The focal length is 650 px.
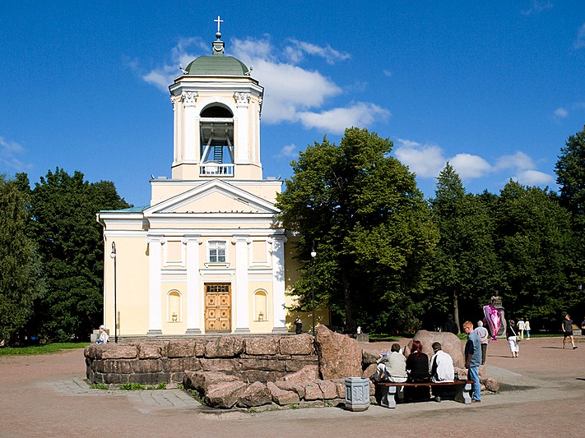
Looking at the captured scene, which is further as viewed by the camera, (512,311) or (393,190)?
(512,311)

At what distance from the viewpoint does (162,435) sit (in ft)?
39.1

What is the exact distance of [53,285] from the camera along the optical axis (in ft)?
179

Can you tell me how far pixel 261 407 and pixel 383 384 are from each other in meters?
2.85

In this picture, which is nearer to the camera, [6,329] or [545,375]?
[545,375]

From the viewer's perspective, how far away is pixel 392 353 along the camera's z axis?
15334mm

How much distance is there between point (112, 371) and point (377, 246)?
22016 millimetres

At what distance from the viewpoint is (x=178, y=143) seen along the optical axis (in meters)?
48.0

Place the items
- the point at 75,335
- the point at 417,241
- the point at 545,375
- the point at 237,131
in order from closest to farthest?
1. the point at 545,375
2. the point at 417,241
3. the point at 237,131
4. the point at 75,335

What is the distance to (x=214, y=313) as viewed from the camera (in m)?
45.2

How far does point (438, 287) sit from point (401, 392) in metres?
38.7

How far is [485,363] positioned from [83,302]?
39484 millimetres

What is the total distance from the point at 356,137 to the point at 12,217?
25266 millimetres

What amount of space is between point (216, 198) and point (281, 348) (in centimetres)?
2761

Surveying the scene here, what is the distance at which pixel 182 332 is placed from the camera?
145ft

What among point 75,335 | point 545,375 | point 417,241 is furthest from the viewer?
point 75,335

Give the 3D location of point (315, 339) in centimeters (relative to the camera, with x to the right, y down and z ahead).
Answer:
(63, 331, 1777)

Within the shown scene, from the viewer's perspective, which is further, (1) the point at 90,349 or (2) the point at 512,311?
(2) the point at 512,311

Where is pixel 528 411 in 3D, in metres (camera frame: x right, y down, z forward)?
(4.98, 4.06, 13.71)

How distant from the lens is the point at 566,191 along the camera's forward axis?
2316 inches

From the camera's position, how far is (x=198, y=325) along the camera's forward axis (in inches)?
1743

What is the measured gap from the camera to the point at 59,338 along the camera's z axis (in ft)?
182

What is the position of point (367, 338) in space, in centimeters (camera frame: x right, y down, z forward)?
(462, 741, 4006)
